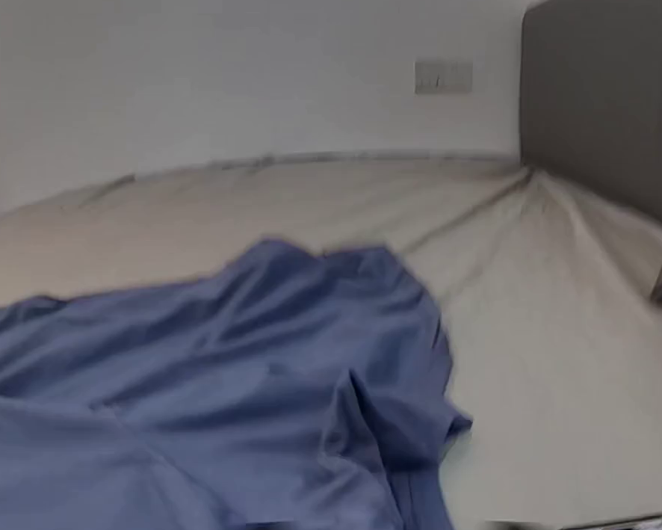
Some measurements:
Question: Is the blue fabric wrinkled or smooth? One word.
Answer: Wrinkled

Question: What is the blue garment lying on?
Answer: The blue garment is lying on a bed with a beige sheet.

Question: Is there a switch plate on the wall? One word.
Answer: Yes

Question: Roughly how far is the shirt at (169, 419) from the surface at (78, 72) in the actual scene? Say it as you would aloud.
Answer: one hundred forty-eight centimetres

